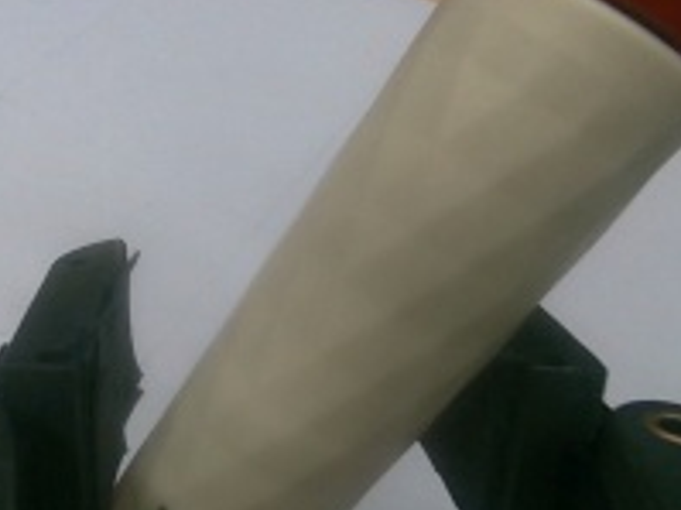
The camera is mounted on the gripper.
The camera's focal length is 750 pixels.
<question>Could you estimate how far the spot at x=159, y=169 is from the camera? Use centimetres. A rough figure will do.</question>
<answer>Maybe 26 cm.</answer>
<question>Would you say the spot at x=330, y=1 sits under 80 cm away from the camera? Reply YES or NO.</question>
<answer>YES.</answer>
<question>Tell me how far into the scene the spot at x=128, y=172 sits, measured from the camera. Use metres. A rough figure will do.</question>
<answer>Depth: 0.26 m.</answer>
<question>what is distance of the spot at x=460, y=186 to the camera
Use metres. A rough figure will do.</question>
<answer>I'd say 0.07 m.</answer>
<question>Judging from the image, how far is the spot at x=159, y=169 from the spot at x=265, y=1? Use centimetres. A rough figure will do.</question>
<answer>It's about 11 cm.</answer>
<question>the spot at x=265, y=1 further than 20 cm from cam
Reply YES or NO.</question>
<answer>YES.</answer>
